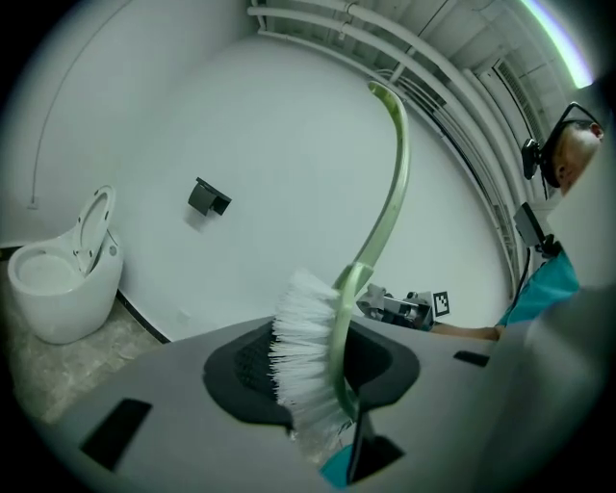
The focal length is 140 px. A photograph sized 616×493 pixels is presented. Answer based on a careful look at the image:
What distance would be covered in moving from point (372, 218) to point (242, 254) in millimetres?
744

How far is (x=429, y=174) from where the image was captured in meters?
0.831

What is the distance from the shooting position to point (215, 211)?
679 mm

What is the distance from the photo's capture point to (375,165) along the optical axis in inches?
30.70

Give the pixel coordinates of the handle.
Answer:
(398, 183)

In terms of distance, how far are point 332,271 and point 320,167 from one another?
576mm

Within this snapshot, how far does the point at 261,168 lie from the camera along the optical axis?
0.699 metres

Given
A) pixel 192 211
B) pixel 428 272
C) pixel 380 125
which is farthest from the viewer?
pixel 428 272

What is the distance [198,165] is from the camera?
2.121ft

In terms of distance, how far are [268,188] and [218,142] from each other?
0.433m

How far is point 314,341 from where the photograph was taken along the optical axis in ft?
0.272

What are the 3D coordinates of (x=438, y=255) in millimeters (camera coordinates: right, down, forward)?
(1000, 79, 881)

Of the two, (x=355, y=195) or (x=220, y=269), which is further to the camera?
(x=355, y=195)

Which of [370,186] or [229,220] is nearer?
[229,220]

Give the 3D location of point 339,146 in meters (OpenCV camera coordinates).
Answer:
(0.190, -0.578, 0.745)

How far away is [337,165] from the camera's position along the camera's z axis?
750mm

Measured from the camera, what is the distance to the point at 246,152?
0.682m

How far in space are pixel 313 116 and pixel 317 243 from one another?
0.774 metres
